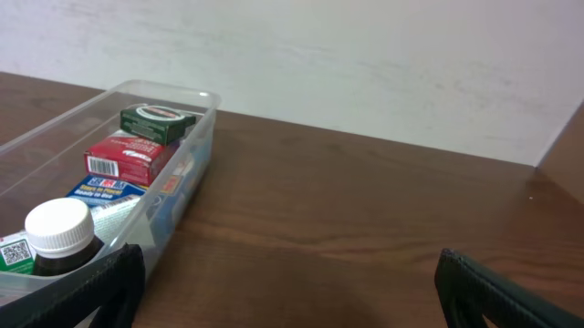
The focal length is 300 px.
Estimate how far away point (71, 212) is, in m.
0.166
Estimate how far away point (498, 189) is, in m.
0.524
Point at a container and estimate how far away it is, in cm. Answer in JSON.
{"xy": [41, 156], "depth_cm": 26.4}
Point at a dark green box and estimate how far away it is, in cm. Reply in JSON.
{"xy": [159, 123], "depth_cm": 33.2}
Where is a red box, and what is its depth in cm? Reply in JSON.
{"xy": [126, 158], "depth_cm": 30.5}
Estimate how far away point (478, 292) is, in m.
0.075
